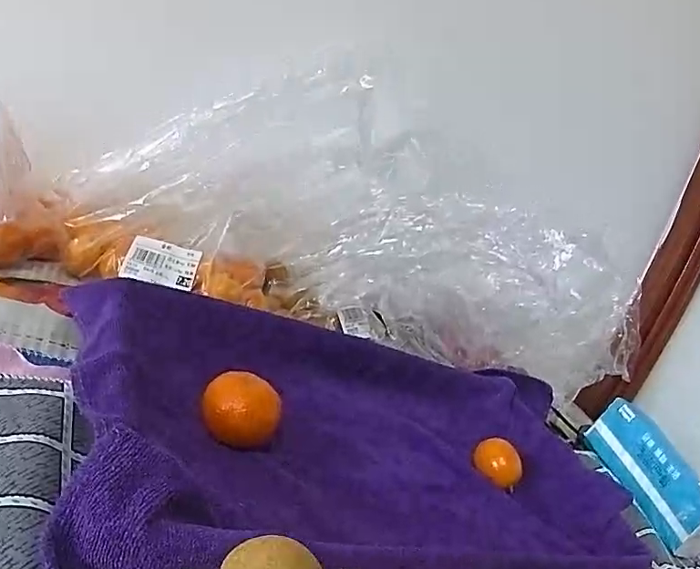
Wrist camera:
> what is distance of the surface at 242,406 to the camera
The estimated depth of the surface at 242,406 from the camera is 25.7cm.
> Let me know how far beyond the surface at 31,182 the surface at 625,238 sits along the viewing direction.
The additional distance from the camera to the surface at 625,238, beyond the surface at 31,182, is 29.8cm.
> I want to know how far the surface at 507,408 is from the camera.
The distance between the lens and the surface at 507,408 is 43.9cm.
> How much farther off is the surface at 28,283 than the surface at 84,407?
Taking the surface at 84,407 as the reference, the surface at 28,283 is farther away by 14.0cm.
> Work out how far the surface at 88,251 is from the camera's viewpoint.
The distance between the lens and the surface at 88,251 is 38.1cm.
> In three-dimensional space, how far apart are the surface at 28,283 and the surface at 31,182?
The segment joining the surface at 28,283 and the surface at 31,182 has a length of 12.3cm.
> Let me check the distance from the surface at 507,408 to the surface at 88,251.
The 3D distance between the surface at 507,408 and the surface at 88,251 comes to 34.7cm.
